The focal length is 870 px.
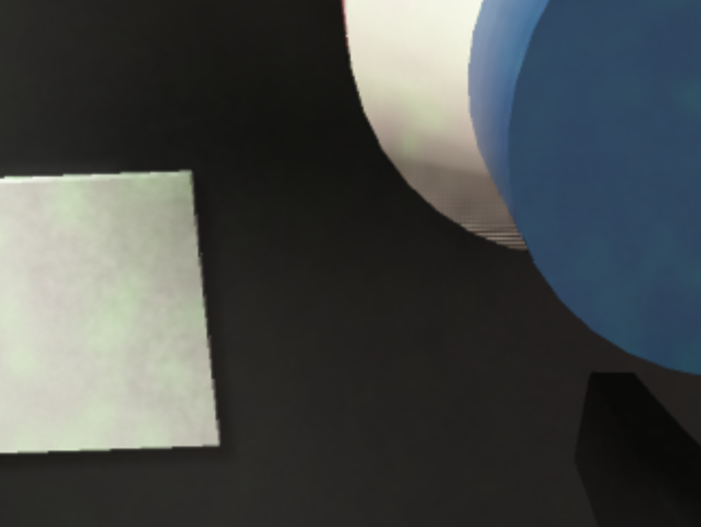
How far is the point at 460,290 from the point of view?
0.528 ft

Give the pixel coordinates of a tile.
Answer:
(51, 310)

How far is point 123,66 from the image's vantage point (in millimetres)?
141

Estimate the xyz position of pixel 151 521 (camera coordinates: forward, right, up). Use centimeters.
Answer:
(18.3, -4.2, -5.4)

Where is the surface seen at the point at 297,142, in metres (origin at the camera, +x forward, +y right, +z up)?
(0.147, -0.009, 0.021)

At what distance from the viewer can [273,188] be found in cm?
15.1

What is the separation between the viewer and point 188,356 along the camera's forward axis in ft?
0.532

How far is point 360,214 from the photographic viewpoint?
0.504ft

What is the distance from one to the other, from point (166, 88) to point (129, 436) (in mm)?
70

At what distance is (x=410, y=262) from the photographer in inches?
6.22

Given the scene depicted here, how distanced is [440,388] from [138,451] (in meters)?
0.062

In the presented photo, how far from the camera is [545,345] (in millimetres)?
167

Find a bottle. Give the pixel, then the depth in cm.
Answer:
[641,64], 4.2 cm

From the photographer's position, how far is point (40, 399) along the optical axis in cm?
16.5
